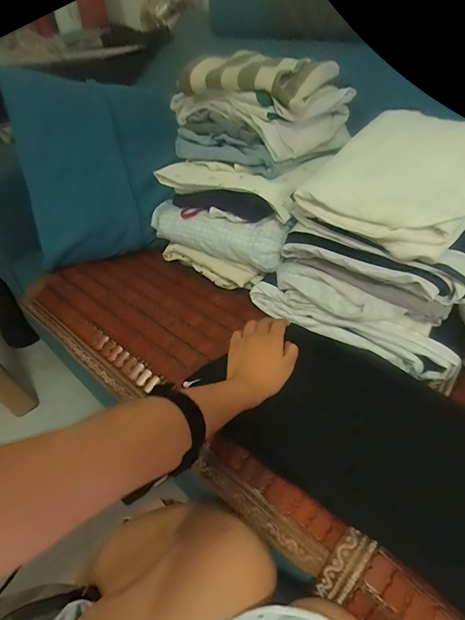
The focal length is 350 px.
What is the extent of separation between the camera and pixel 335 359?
0.457 metres

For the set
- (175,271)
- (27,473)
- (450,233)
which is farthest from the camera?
(175,271)

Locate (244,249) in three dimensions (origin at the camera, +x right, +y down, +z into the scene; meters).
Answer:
(0.018, -0.097, 0.559)

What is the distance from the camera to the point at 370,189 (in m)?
0.449

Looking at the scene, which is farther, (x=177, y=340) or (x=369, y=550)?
(x=177, y=340)

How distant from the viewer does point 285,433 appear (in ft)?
1.401

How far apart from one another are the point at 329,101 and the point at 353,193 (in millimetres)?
225

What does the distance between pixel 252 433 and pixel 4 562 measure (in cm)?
26.7

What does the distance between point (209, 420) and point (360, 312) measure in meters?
0.255

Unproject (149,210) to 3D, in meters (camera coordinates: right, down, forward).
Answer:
(-0.171, -0.205, 0.713)

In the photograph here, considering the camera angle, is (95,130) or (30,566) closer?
(30,566)

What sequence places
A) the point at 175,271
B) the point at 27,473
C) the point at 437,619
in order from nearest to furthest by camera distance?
the point at 27,473 < the point at 437,619 < the point at 175,271

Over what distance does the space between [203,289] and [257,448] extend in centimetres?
29.5

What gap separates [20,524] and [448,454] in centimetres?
42.3

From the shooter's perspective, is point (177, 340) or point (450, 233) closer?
point (450, 233)

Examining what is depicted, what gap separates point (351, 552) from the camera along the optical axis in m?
0.319

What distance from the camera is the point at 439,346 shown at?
450 millimetres

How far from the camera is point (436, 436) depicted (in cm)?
40.9

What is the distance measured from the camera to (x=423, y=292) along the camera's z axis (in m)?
0.412

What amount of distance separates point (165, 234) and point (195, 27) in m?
0.838

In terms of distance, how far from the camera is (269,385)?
16.87 inches

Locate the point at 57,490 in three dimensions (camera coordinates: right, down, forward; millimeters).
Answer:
(-117, 120, 231)

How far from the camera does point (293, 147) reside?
0.519 meters
